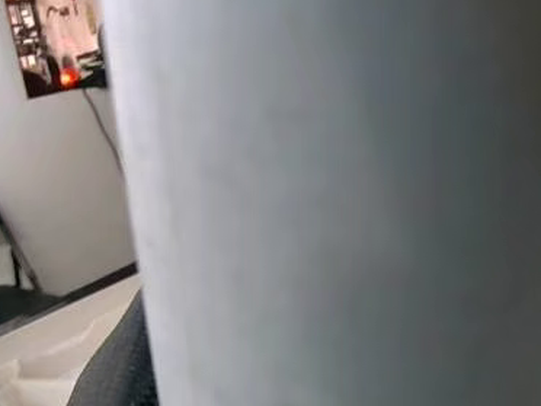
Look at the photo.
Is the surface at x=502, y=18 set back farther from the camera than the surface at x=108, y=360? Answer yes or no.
no
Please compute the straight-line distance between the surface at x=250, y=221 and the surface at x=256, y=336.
approx. 0.5 inches
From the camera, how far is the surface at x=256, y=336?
approx. 2.2 inches
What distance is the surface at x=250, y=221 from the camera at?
approx. 2.0 inches
